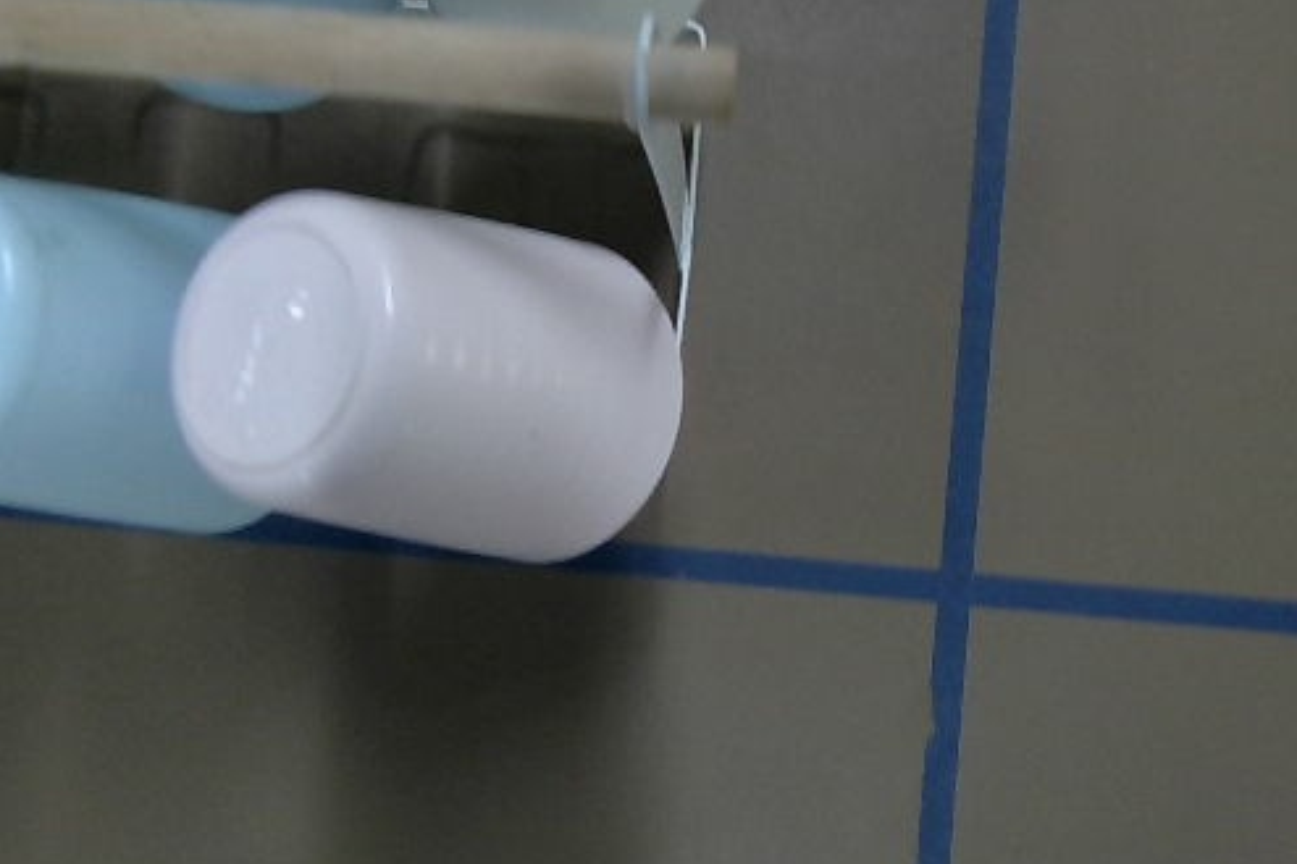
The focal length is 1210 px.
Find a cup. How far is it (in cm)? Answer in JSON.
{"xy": [429, 376], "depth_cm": 21.1}
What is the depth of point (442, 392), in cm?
21.3
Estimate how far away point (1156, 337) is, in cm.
36.8
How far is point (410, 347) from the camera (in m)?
0.208
